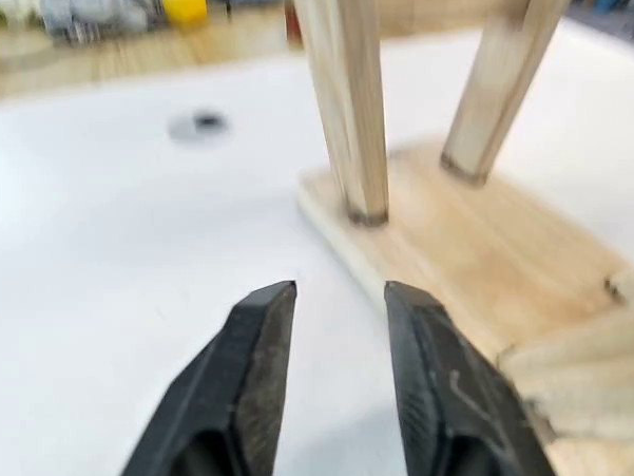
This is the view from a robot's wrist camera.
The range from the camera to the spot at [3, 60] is 45.6cm.
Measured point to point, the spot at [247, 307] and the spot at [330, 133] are 12.8cm apart.
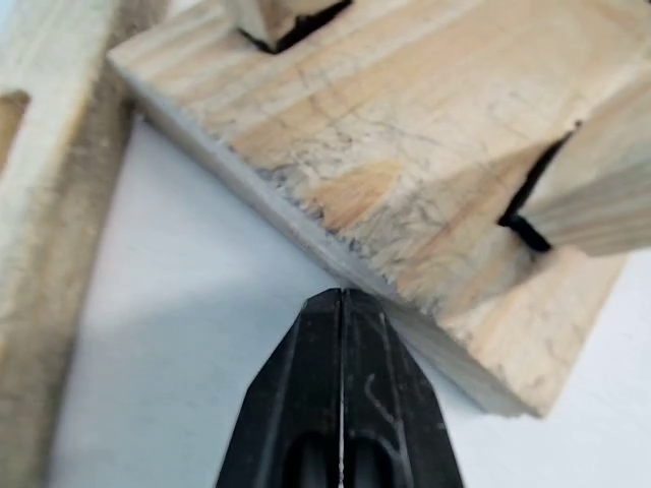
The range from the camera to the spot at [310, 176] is 8.0cm.
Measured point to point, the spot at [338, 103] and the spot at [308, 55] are 1.9cm apart.
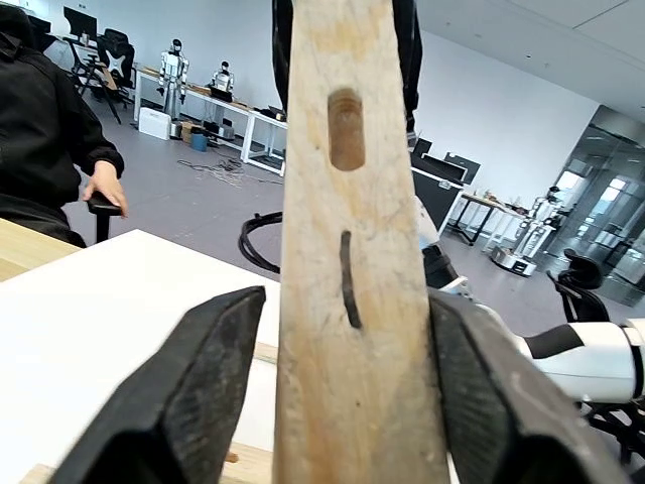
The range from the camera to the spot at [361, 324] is 7.9cm.
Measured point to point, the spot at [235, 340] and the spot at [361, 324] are 3.2cm apart.
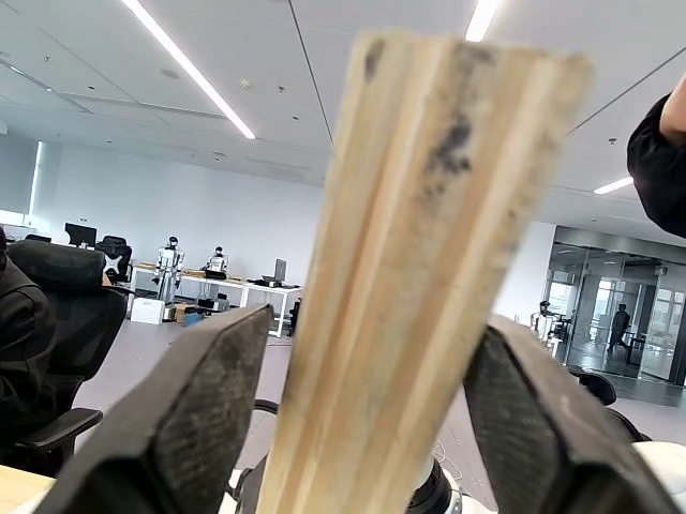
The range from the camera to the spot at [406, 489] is 8.8cm.
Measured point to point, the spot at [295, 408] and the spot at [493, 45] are 9.4cm apart.
